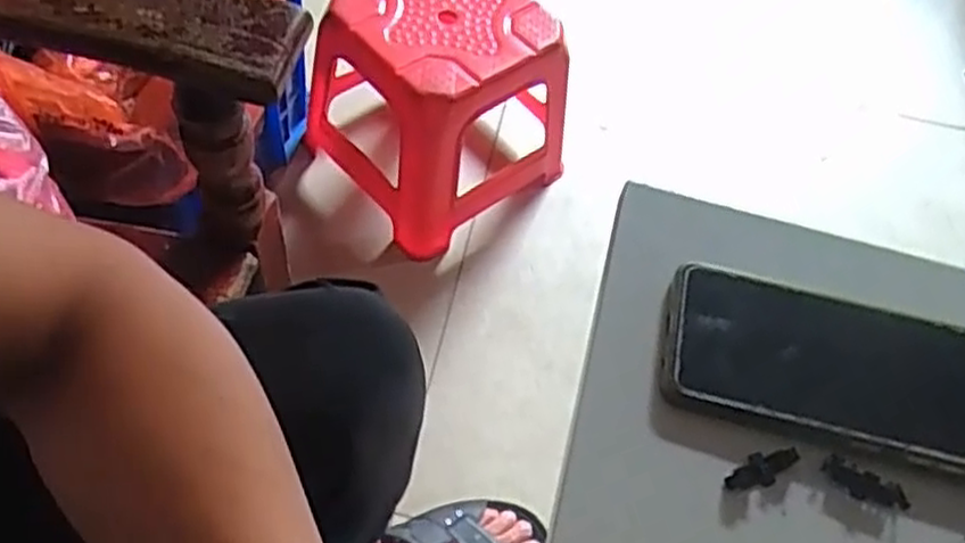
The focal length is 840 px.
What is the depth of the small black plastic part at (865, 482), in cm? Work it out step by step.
Opposite edges: (822, 465), (910, 507)
Physical size ≈ 4.3 cm
Apparent size = √((910 - 822)² + (507 - 465)²) = 98 px
Depth = focal length × physical size / apparent size = 840 × 4.3 / 98 = 36.9 cm
